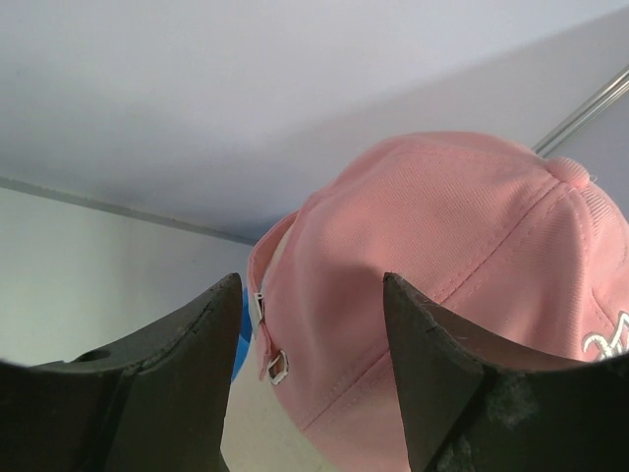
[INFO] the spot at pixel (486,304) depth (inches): 6.6
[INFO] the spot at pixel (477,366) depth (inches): 2.5
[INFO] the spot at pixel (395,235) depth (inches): 7.1
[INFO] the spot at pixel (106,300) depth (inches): 20.4
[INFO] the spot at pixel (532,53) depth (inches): 26.3
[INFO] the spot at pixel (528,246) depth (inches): 6.6
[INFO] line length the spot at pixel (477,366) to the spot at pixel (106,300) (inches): 21.9
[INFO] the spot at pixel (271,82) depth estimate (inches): 22.3
